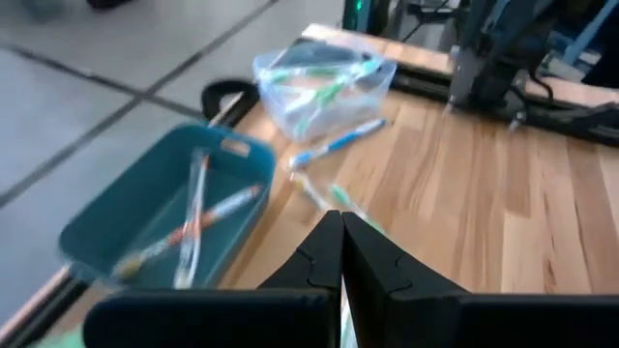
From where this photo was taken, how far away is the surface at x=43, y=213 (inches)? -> About 53.8 inches from the camera.
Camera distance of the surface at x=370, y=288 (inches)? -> Estimated at 2.7 inches.
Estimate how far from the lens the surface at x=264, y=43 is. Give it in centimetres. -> It's 244.9 centimetres away.
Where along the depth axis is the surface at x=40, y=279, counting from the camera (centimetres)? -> That's 117.2 centimetres.
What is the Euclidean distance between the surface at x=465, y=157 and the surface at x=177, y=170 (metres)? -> That's roughly 0.412 metres.
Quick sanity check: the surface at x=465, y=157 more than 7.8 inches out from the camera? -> yes
